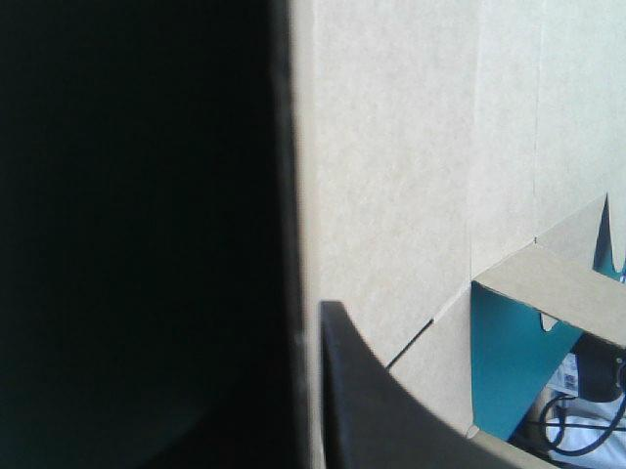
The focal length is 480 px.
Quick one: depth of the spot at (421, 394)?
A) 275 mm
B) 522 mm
A
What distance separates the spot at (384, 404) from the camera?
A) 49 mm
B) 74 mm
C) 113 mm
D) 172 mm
B
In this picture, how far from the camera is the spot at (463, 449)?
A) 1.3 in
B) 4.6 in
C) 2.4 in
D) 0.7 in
C
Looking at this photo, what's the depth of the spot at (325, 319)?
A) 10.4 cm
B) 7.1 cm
A
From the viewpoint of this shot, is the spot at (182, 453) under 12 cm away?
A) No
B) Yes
B
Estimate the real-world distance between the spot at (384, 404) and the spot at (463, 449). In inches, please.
0.6 in
